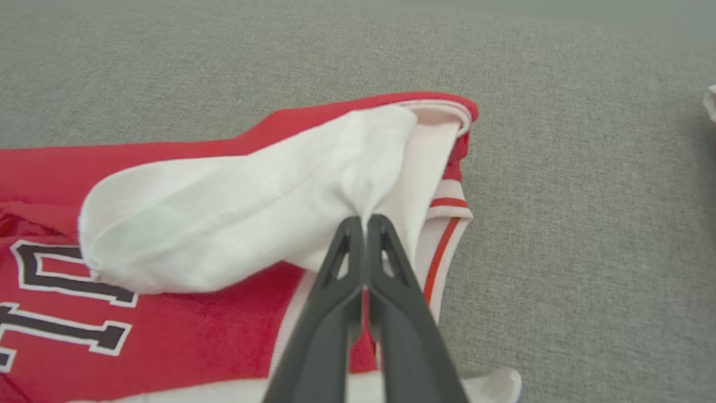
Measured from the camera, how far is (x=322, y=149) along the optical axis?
0.112 metres

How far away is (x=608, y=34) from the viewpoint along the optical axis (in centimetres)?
27.8

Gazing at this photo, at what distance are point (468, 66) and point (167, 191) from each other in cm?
19.8

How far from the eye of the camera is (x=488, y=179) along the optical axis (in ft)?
0.642

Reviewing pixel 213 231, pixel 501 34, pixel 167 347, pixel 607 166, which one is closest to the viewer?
pixel 213 231

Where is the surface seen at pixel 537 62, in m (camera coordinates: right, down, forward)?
(0.115, -0.089, 0.253)

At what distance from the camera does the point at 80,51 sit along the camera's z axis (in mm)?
268

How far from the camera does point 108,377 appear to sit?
0.468 ft

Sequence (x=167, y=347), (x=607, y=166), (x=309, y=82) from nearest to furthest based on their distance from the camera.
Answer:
1. (x=167, y=347)
2. (x=607, y=166)
3. (x=309, y=82)

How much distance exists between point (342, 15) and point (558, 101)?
0.547ft

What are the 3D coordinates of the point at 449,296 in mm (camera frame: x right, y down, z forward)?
(37, 39, 163)

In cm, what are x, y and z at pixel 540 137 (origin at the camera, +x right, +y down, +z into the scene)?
(9.7, -3.4, 21.1)

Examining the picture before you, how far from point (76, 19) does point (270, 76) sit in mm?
192

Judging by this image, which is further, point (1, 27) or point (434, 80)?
point (1, 27)

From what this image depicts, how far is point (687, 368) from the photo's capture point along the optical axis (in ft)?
0.483

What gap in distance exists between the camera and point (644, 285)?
0.165 metres

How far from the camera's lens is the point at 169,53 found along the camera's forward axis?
26.2cm

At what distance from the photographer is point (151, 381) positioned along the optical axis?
5.59 inches

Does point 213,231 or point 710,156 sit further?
point 710,156

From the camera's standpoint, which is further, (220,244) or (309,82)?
(309,82)

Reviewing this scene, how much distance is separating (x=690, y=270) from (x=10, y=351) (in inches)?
11.04

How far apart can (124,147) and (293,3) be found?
18.8 cm

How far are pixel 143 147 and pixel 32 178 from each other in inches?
2.03
